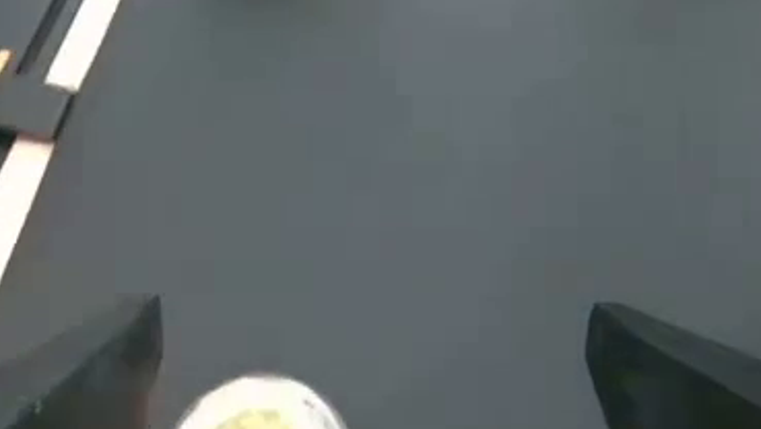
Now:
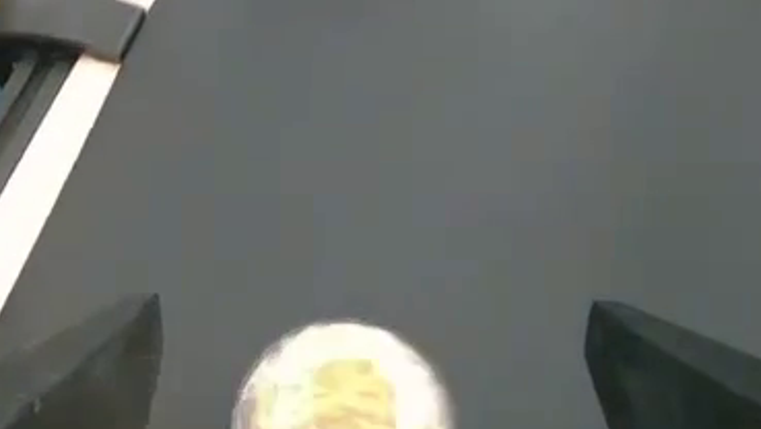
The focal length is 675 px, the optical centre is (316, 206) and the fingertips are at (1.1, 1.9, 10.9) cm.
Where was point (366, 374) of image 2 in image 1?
[273, 421]
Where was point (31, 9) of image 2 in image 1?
out of view
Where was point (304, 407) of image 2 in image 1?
out of view
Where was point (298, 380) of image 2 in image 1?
out of view
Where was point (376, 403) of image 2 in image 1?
out of view
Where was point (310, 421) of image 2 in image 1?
out of view
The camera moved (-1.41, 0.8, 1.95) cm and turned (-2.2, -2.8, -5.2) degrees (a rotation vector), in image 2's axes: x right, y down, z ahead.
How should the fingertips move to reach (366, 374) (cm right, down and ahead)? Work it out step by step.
Same point in image 1: (273, 421)
Lens distortion: small
Corrected for the turn = (273, 421) rotated by (2.2, 2.8, 5.2) degrees = (288, 389)
Parallax in x = 288 - 366 = -78 px
Pixels from centre = 288 - 316 = -28 px
Depth = (focal length * move right - pixels from centre * move ahead) / parallax = (675 * (-1.41) - (-28) * 1.95) / (-78) = (-951.75 - (-54.6)) / (-78) = -897.15 / (-78) = 11.5 cm
Right of the camera = (x - centre x) * depth / focal length = (366 - 316) * 11.5 / 675 = 0.9 cm
Down from the camera = (y - centre y) * depth / focal length = (374 - 206) * 11.5 / 675 = 2.9 cm
Offset = (right, down, depth) - fingertips = (0.9, 2.9, 11.5) - (1.1, 1.9, 10.9) = (-0.2, 1.0, 0.6) cm
Between the fingers? maybe
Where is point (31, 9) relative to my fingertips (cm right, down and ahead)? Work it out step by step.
Same point in image 1: out of view, so can't triangulate
Depth ≈ 23.5 cm
Right of the camera = (x - centre x) * depth / focal length = (31 - 316) * 23.5 / 675 = -9.9 cm
Down from the camera = (y - centre y) * depth / focal length = (9 - 206) * 23.5 / 675 = -6.9 cm
Offset = (right, down, depth) - fingertips = (-9.9, -6.9, 23.5) - (1.1, 1.9, 10.9) = (-11.0, -8.8, 12.6) cm
Between the fingers? no
